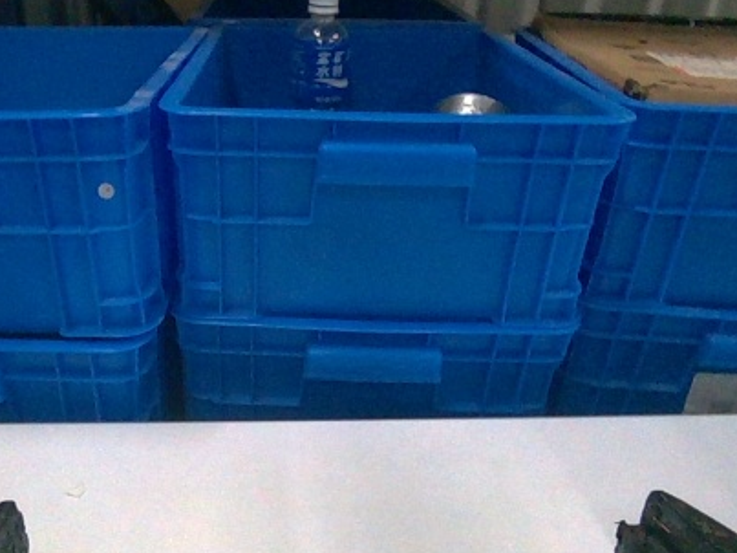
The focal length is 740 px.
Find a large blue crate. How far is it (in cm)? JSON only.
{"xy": [384, 207], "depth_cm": 51.5}
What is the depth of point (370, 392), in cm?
59.0
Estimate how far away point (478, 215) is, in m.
0.517
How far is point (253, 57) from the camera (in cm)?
84.3
